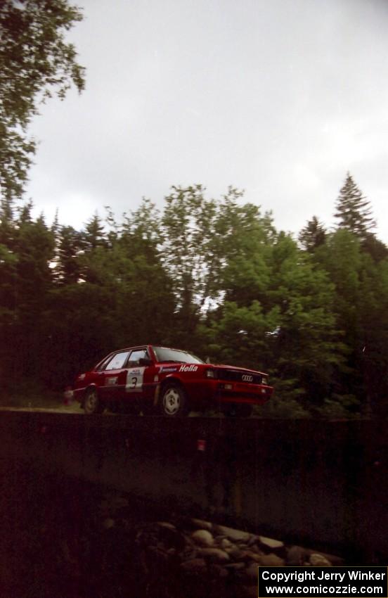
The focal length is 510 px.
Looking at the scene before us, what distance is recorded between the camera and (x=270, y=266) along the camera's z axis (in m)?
24.9

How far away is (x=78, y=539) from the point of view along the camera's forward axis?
28.9 ft

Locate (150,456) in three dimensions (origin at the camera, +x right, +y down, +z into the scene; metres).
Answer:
(-0.62, 2.23, 7.21)

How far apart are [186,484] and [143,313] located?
16343 millimetres

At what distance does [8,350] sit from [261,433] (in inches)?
1106

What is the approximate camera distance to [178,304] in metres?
23.8

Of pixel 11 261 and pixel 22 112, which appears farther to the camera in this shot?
pixel 11 261

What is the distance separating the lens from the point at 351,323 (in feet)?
82.8

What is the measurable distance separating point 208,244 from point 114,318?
6833mm

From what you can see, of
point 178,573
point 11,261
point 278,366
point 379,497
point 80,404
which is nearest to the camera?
point 379,497

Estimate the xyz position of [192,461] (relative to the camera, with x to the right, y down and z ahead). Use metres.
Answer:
(-0.02, 2.05, 6.44)

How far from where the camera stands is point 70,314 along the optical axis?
28.0 meters

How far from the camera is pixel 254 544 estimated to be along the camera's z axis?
7754mm

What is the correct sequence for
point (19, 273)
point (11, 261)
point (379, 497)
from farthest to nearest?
point (19, 273), point (11, 261), point (379, 497)

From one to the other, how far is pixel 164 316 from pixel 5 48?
12116 mm

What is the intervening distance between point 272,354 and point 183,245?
9.51 m

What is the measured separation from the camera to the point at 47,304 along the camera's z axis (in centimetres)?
3038

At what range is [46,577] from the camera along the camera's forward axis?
22.0 feet

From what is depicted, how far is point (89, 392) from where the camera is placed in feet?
35.7

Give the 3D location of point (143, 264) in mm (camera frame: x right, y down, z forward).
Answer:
(-2486, -1686, 25250)

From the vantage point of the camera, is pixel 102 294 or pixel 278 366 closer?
pixel 278 366

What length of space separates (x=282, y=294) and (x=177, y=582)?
1643 cm

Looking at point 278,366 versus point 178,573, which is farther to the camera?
point 278,366
